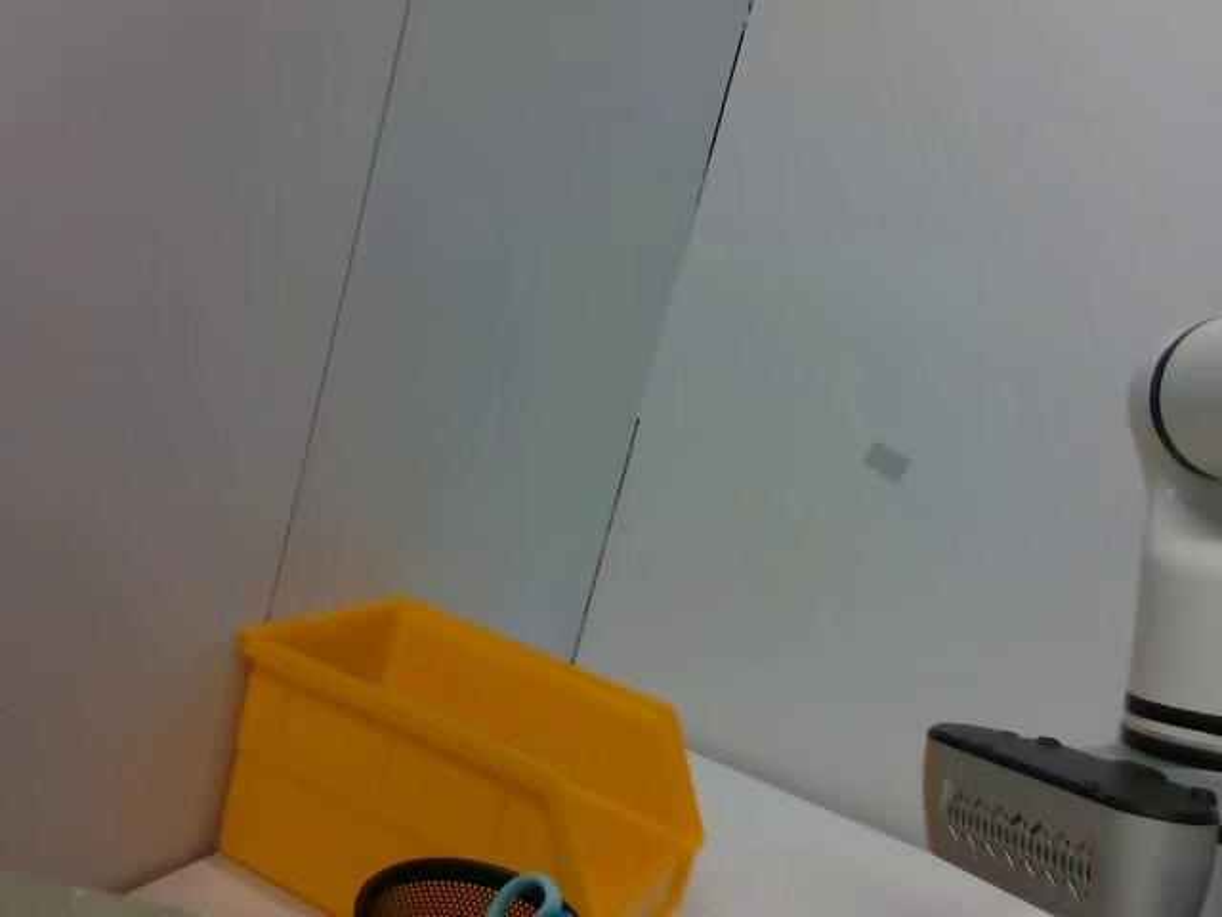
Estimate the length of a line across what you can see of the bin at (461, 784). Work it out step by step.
Physical size ≈ 23.0 cm
Edges: (233, 757), (686, 757)
Size in the image = 686 - 233 = 453 px
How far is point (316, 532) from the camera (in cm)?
59.5
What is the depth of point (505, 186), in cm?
66.3
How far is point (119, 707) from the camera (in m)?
0.50
